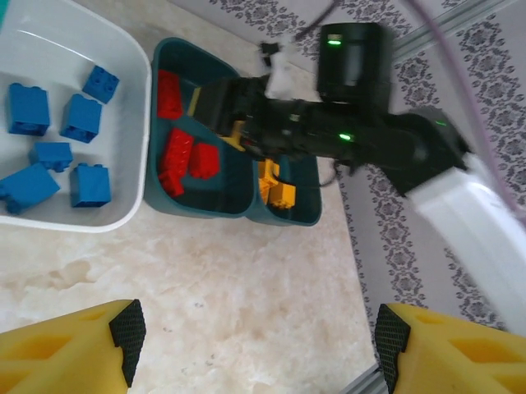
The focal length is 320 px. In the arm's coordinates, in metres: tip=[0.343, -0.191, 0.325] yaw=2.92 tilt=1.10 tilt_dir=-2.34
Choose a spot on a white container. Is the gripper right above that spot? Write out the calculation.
White container: pixel (135, 107)
Where the gripper would land: (15, 328)
Error right in the picture ≈ 0.047 m
Error up in the picture ≈ 0.250 m
Picture right, in the arm's axes = (cos(yaw), sin(yaw)) = (cos(2.92), sin(2.92)) = (-0.976, 0.220)
Picture up, in the arm's axes = (-sin(yaw), cos(yaw)) = (-0.220, -0.976)
Move = error right × picture right + error up × picture up = 0.047 × (-0.976, 0.220) + 0.250 × (-0.220, -0.976) = (-0.101, -0.234) m
Goal = tip + move = (0.343, -0.191) + (-0.101, -0.234) = (0.242, -0.425) m
Distance to move = √((-0.101)² + (-0.234)²) = 0.255 m
Lined up (within 0.02 m)? 0.255 ≥ 0.02, so no
